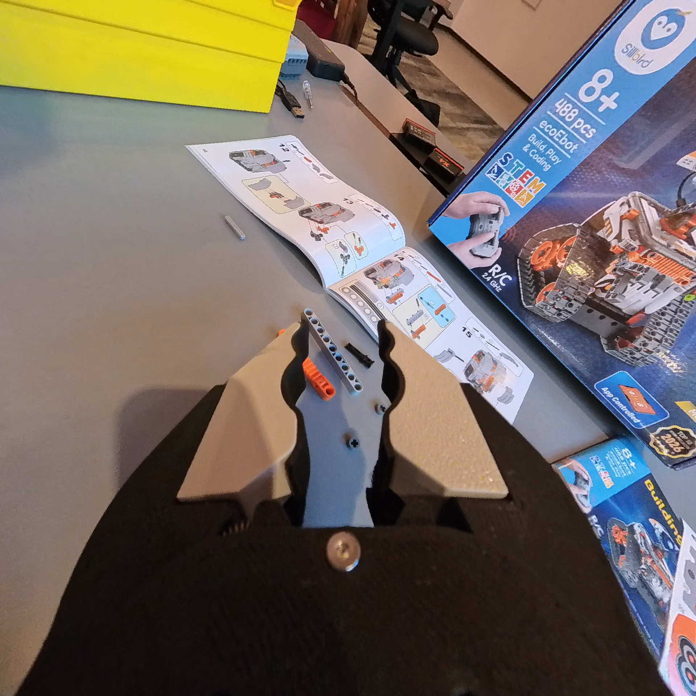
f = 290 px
### Is it the spot at pixel (x=265, y=307) or the spot at pixel (x=346, y=675) that's farther from the camera?
Options: the spot at pixel (x=346, y=675) | the spot at pixel (x=265, y=307)
the spot at pixel (x=265, y=307)

### Quick one: depth of the spot at pixel (x=599, y=518)?
Options: 8.9 inches | 17.3 inches | 65.5 inches | 33.7 inches
8.9 inches

### how far away is the spot at pixel (x=4, y=2) from the camera in this shot
Options: 5.0 inches | 7.2 inches
7.2 inches

